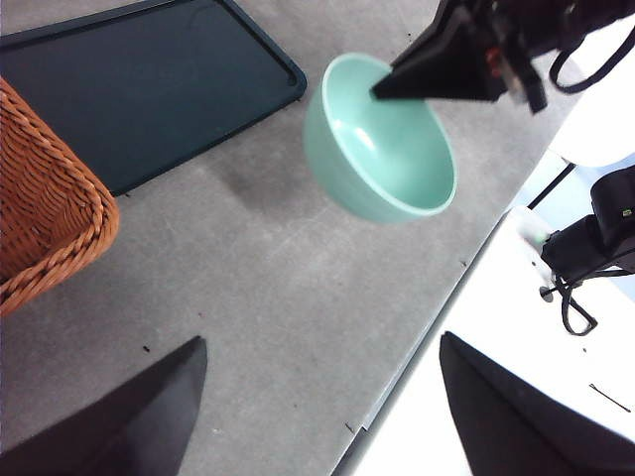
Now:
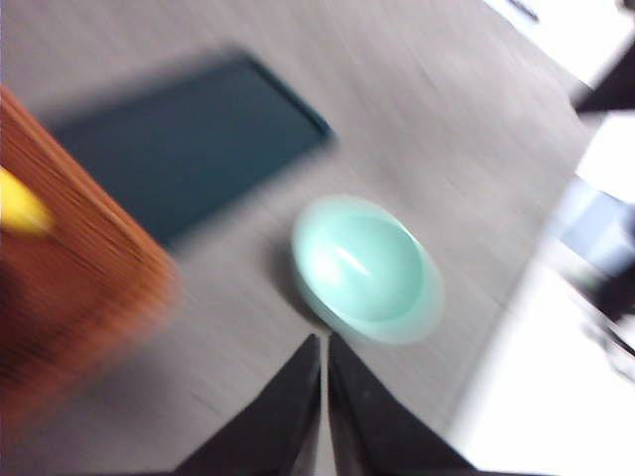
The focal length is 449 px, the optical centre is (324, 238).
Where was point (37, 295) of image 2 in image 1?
out of view
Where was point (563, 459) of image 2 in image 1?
hidden
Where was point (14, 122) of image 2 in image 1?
out of view
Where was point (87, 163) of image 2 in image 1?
[28, 95]
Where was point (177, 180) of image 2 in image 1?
[131, 120]
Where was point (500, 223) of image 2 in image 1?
[470, 184]
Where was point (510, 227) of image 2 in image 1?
[480, 189]
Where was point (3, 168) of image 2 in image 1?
out of view
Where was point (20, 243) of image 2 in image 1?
out of view
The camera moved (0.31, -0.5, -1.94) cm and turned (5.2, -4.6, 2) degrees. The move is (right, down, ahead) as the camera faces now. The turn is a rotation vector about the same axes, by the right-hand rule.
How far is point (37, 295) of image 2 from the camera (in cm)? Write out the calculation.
In image 1: out of view, so can't triangulate
Estimated depth ≈ 31.9 cm
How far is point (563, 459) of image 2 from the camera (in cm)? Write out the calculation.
In image 1: hidden, so can't triangulate
Estimated depth ≈ 40.1 cm
